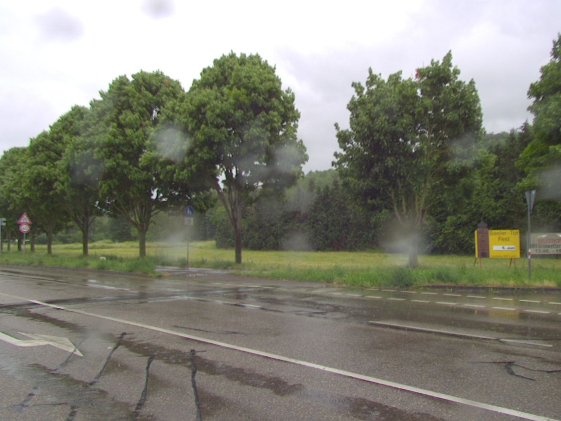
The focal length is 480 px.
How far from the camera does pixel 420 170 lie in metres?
20.4

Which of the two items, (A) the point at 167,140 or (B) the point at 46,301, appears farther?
(A) the point at 167,140

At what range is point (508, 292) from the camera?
1468 centimetres

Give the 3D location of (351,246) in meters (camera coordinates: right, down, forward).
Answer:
(8.30, 4.01, 55.63)

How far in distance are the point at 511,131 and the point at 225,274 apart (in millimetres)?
36065

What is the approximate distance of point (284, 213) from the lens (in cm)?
6713

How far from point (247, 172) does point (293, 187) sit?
3.20m

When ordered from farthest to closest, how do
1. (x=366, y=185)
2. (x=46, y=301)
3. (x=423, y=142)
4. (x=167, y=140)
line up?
(x=167, y=140) > (x=366, y=185) > (x=423, y=142) > (x=46, y=301)

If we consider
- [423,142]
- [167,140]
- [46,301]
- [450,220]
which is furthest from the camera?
[450,220]

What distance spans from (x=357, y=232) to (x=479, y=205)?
618 inches

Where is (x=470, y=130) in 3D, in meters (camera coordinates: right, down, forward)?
(8.20, -3.36, 20.86)

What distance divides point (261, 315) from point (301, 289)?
27.9 ft

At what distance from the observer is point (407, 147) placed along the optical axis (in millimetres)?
20102

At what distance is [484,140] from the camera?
802 inches

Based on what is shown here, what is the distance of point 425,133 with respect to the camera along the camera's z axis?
21987 millimetres

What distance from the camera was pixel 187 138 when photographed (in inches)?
919

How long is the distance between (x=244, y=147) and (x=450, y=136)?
9.37m

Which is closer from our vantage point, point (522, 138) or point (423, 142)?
point (423, 142)

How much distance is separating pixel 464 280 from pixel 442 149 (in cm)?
832

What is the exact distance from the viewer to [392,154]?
67.6ft

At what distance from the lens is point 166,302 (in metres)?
11.6

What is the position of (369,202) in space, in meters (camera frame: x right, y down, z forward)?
(4.01, -0.33, 21.69)

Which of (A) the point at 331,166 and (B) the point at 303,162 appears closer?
(A) the point at 331,166
